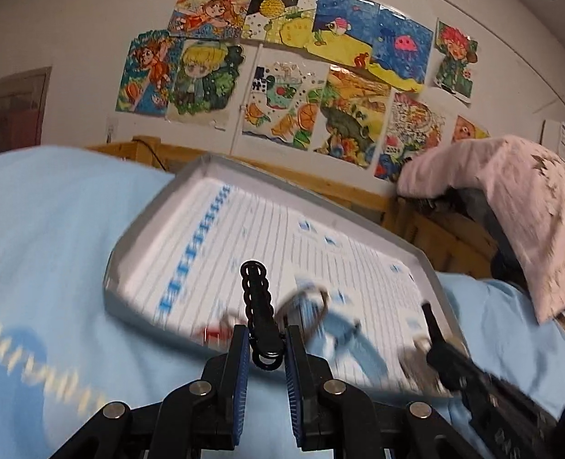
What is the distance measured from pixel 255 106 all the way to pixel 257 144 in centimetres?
15.0

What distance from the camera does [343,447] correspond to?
0.049 m

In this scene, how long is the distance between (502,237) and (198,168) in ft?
2.025

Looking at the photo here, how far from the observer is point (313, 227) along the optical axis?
14.50 inches

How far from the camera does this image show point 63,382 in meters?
0.107

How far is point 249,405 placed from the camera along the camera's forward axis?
156 mm

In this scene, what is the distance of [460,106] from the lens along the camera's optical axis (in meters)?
0.988

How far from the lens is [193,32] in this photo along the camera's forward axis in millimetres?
890

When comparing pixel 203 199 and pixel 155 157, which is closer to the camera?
pixel 203 199

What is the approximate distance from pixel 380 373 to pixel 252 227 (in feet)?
0.647

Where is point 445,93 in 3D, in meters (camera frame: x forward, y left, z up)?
(0.973, -0.702, 0.605)

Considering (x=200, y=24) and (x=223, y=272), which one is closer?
(x=223, y=272)

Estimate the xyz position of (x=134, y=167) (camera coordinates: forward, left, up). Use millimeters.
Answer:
(297, 173, 78)

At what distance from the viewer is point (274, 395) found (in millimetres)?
170

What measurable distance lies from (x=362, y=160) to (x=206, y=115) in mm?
631

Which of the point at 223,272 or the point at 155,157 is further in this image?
the point at 155,157

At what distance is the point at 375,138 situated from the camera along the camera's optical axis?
1.047m

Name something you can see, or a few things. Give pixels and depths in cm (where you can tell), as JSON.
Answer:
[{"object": "black wavy hair tie", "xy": [256, 296]}, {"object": "shallow grey tray", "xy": [196, 172], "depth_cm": 33.3}, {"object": "light blue bedsheet", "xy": [18, 227]}, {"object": "pink cloth", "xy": [545, 218]}]
